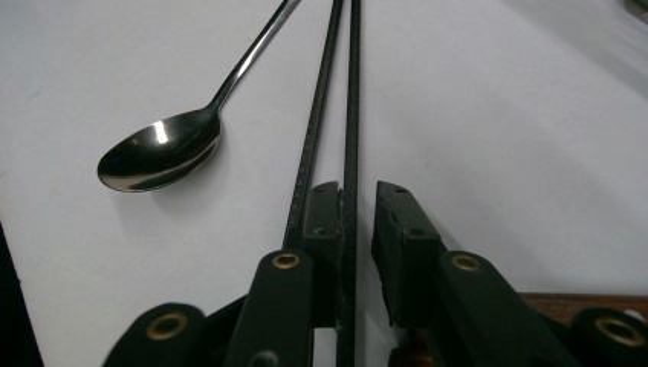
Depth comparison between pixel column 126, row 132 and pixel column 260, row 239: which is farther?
Pixel column 126, row 132 is deeper.
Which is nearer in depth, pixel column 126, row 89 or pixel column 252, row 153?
Pretty sure it's pixel column 252, row 153.
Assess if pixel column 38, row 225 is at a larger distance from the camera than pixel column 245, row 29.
no
